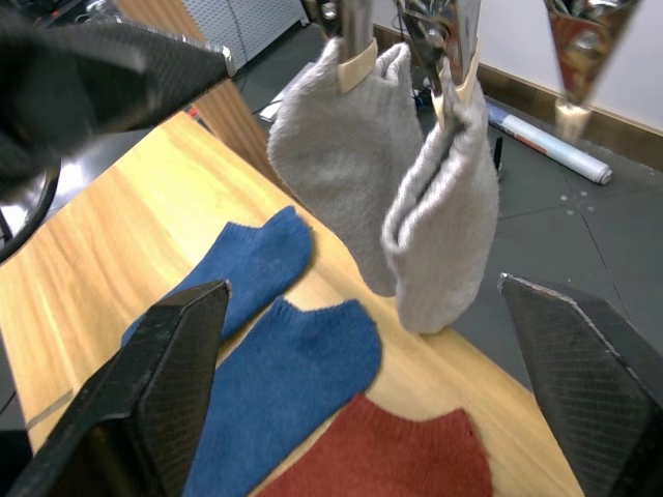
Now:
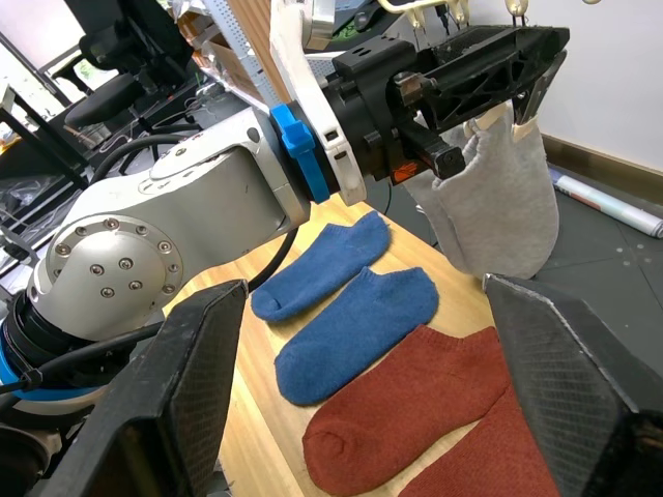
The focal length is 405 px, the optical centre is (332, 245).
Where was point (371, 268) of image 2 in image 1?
[287, 298]
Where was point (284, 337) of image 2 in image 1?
hidden
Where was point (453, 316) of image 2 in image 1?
[403, 378]
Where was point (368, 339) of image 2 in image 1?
[285, 415]
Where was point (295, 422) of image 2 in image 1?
out of view
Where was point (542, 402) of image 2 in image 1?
on the gripper
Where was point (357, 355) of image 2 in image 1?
[271, 442]
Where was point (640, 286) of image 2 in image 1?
[584, 237]
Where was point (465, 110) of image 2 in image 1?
moved
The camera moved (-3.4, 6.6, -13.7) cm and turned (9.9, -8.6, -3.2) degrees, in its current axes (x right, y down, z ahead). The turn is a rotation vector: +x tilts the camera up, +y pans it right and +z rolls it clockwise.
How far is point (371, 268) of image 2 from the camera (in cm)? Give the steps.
Match in image 1: (287, 298)
Lens distortion: small
Without the rotation = (287, 298) rotated by (-9.9, 8.6, 3.2) degrees = (343, 370)
Disparity in y = 370 - 268 = 102 px
Pixels from centre = 370 - 245 = 125 px
Depth = (focal length * move down - pixels from centre * move ahead) / disparity = (405 * 6.6 - 125 * (-13.7)) / 102 = (2673 - (-1712.5)) / 102 = 4385.5 / 102 = 43.0 cm
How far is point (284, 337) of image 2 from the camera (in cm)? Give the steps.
Match in image 1: hidden, so can't triangulate
Depth ~ 42.7 cm
